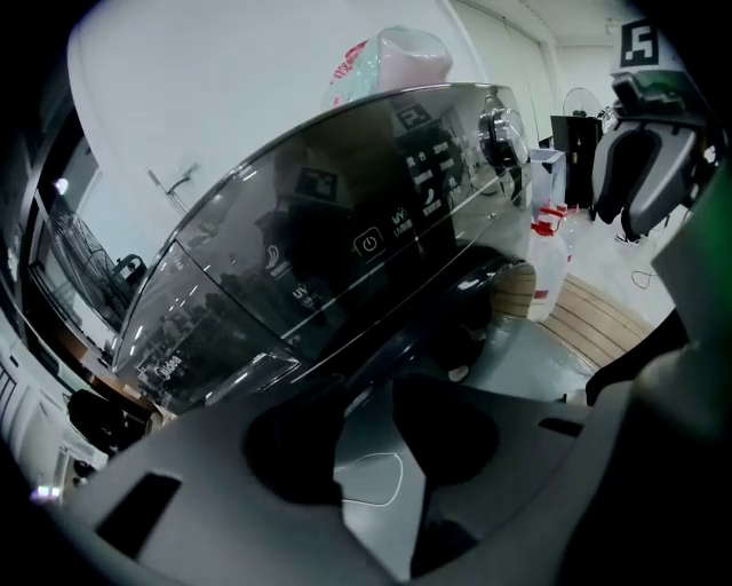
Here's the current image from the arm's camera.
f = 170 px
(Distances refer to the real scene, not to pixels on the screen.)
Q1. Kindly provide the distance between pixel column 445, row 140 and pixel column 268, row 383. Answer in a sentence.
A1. The estimated distance from pixel column 268, row 383 to pixel column 445, row 140 is 9.3 in.

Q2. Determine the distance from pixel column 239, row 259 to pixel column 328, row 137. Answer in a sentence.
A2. A string stretched from pixel column 239, row 259 to pixel column 328, row 137 would measure 3.2 in.

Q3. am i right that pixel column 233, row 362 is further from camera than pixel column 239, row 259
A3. Yes.

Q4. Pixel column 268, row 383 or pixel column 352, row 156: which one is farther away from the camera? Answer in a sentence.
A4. When pixel column 268, row 383 and pixel column 352, row 156 are compared by camera distance, the farther is pixel column 268, row 383.

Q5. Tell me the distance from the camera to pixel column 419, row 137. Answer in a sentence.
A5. The image puts pixel column 419, row 137 at a depth of 3.4 in.

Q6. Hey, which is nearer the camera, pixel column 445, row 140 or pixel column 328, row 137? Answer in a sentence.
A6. In the depth comparison of pixel column 445, row 140 and pixel column 328, row 137, the closer one is pixel column 328, row 137.

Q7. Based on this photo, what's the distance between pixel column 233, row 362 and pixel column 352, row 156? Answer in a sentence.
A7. The distance of pixel column 233, row 362 from pixel column 352, row 156 is about 6.3 in.

